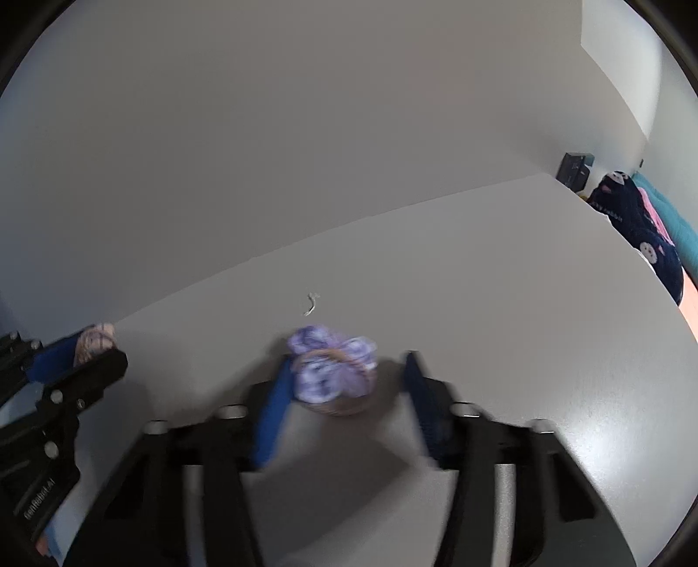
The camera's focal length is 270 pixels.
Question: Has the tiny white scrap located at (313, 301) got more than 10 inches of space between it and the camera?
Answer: No.

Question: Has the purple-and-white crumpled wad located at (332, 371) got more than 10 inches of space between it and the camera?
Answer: No.

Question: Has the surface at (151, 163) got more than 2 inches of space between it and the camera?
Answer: Yes.

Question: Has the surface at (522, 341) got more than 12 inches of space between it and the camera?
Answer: No.

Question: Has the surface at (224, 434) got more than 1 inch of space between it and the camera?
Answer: Yes.

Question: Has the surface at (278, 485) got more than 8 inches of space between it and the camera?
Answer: No.

